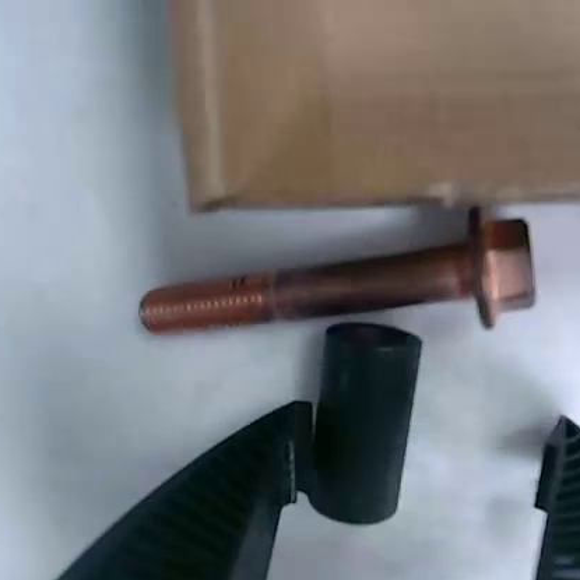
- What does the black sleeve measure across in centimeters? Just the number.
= 1.9
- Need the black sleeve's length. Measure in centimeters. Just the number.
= 4.0
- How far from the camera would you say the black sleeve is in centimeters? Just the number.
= 12.0
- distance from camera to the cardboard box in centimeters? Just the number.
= 11.0
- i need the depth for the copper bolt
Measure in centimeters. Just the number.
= 11.4
